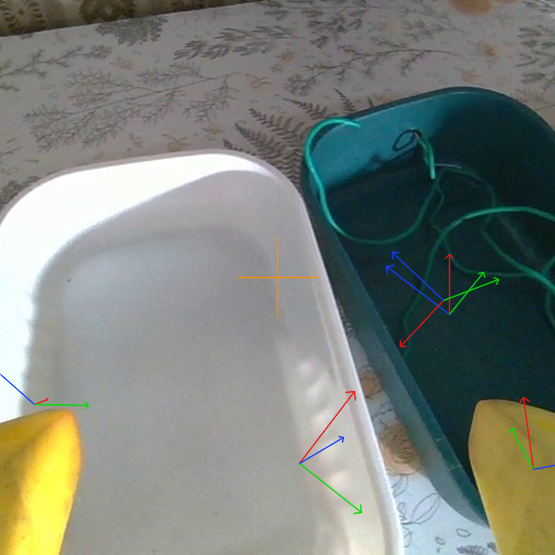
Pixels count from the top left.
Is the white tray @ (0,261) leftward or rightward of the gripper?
Left.
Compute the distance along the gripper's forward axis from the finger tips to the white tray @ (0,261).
~0.147 meters.
